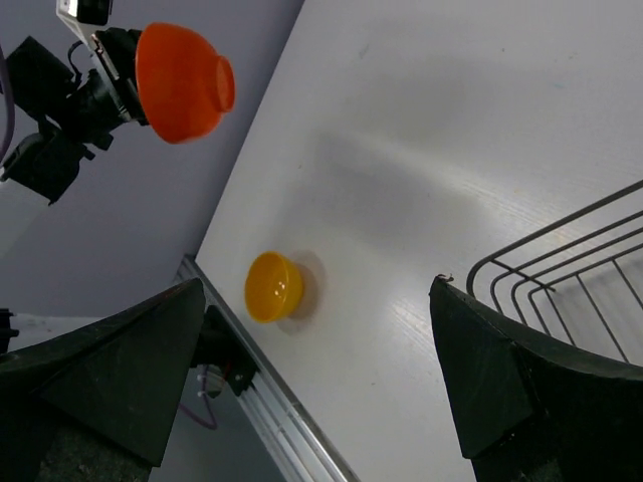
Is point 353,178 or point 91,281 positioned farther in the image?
point 91,281

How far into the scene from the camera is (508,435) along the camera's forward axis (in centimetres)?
8.4

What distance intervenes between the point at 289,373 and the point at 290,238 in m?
0.222

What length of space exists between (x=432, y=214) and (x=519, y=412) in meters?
0.433

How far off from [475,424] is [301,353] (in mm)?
532

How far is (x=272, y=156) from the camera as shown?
775 mm

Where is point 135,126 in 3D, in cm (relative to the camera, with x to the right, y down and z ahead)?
(-37.9, -22.1, 76.4)

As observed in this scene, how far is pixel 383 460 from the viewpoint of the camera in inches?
18.80

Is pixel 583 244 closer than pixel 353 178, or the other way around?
pixel 583 244

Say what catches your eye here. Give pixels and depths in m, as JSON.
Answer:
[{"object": "yellow-orange bowl", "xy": [273, 286], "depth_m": 0.656}, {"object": "held bowl", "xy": [185, 80], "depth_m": 0.337}]

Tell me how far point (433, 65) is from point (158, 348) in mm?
544

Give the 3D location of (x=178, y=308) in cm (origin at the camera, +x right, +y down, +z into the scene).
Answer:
(-4.8, 2.2, 12.5)

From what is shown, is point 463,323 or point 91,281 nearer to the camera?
point 463,323

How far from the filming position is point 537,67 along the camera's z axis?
438 millimetres

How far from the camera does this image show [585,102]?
396 mm

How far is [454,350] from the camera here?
120 mm

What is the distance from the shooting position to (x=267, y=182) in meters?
0.769

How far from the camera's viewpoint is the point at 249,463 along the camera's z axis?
0.643 m
